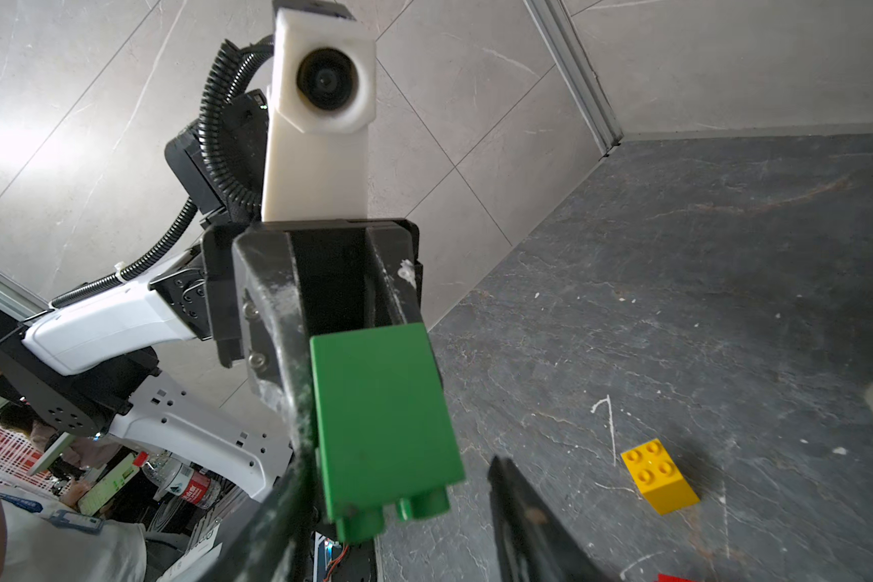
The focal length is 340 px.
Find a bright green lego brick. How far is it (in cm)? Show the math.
Pixel: (388, 448)
Endpoints: (319, 441), (450, 423)
Size in pixels = sqrt((450 - 319)^2 + (441 - 423)^2) = 132 px
Physical size: about 3.0 cm
Distance = focal length * physical size / size in pixels = 340 * 3.0 / 132 = 7.7 cm
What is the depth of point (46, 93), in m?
0.526
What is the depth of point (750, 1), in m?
0.384
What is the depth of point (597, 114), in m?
0.690
